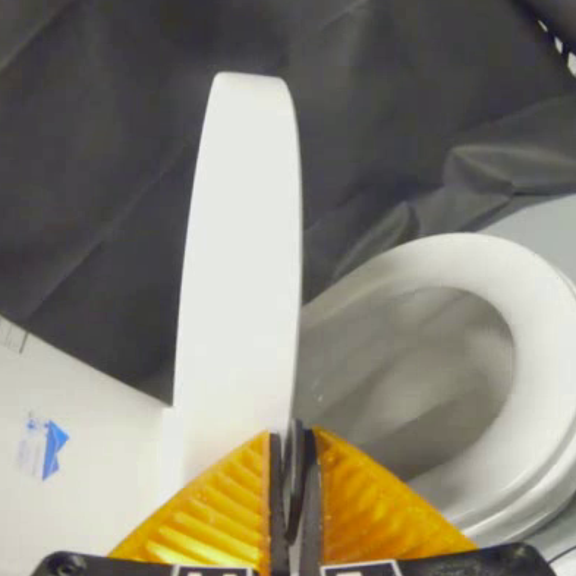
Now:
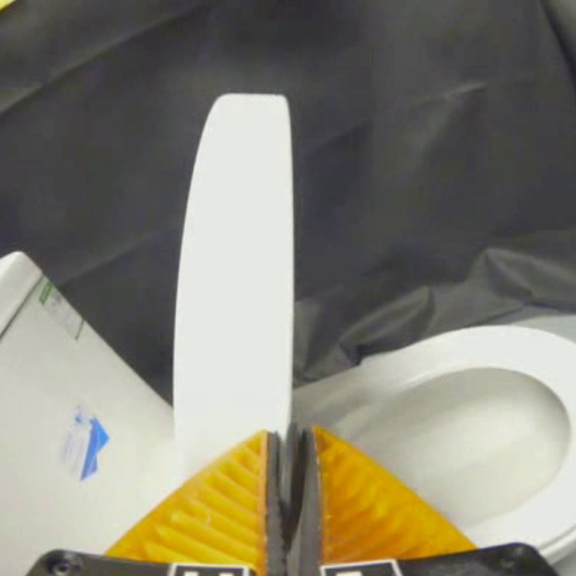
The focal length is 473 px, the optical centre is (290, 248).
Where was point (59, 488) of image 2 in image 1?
[21, 491]
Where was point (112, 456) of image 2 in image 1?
[75, 454]
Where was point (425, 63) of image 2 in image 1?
out of view
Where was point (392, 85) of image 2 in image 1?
[285, 16]
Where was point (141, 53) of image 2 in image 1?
[28, 66]
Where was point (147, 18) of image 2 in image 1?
[20, 33]
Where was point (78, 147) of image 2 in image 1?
[9, 169]
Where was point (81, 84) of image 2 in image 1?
out of view
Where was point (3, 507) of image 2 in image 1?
out of view
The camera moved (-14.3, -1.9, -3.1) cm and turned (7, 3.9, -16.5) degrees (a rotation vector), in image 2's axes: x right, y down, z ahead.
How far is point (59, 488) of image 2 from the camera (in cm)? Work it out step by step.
In image 1: (21, 491)
Lens distortion: too large to triangulate
Depth by eye ~ 30.4 cm
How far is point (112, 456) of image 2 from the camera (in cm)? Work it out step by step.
In image 1: (75, 454)
Lens distortion: too large to triangulate
Depth by eye ~ 40.0 cm
